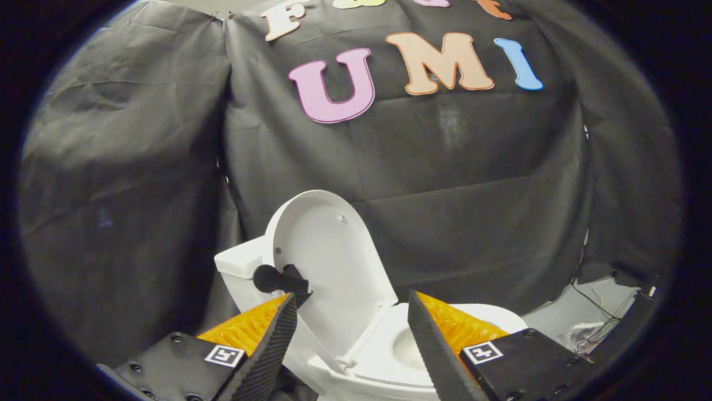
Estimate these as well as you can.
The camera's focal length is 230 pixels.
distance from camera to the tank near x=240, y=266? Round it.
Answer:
31 cm
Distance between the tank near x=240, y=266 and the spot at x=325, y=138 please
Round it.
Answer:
57 cm
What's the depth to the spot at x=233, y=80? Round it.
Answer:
70 cm
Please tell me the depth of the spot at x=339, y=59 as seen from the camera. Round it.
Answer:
66 cm
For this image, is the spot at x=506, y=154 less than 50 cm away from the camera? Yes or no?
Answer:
no
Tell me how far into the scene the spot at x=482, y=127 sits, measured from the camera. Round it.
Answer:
66 cm
